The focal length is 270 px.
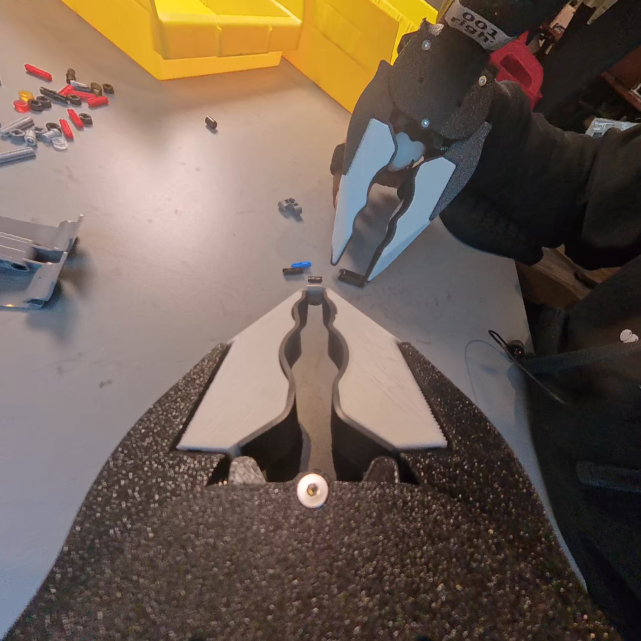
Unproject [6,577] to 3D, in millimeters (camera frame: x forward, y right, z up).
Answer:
(98, -115, -94)

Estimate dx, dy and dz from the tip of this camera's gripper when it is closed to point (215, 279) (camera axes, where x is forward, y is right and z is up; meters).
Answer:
(0.033, -0.072, 0.014)

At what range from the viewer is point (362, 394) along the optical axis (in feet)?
0.254

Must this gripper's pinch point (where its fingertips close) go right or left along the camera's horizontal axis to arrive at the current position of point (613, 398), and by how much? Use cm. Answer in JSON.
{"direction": "right", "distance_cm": 20.5}

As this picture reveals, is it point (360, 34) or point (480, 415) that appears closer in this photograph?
point (480, 415)

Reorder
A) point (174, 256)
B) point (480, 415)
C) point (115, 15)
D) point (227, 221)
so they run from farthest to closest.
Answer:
point (115, 15) → point (227, 221) → point (174, 256) → point (480, 415)

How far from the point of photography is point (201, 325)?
16.7cm

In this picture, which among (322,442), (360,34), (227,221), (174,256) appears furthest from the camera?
(360,34)

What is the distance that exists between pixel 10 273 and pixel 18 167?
3.31 inches

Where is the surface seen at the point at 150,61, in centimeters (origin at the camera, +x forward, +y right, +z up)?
(25.0, -15.8, 24.1)

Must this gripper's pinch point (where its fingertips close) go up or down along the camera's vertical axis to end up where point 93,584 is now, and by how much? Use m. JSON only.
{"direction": "down", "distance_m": 0.055}

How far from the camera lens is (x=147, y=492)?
0.055 metres

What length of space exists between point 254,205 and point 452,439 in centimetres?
22.8

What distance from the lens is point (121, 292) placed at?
0.160 m

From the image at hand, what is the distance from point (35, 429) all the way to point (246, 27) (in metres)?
0.381

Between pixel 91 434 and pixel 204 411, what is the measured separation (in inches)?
3.82

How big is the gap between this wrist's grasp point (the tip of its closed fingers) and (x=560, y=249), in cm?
98.2

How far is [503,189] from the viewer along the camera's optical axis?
1.061 ft

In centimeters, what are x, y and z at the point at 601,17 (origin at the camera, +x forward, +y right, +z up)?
(83.6, 87.4, 94.2)

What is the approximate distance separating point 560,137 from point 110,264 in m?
0.450

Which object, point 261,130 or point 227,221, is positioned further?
point 261,130

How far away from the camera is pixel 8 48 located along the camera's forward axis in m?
0.214

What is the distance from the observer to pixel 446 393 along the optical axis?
0.256 ft

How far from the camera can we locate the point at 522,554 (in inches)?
1.86

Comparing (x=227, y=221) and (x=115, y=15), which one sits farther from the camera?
(x=115, y=15)

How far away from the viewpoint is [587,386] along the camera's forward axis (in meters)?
0.204

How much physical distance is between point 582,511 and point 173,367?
0.906 ft
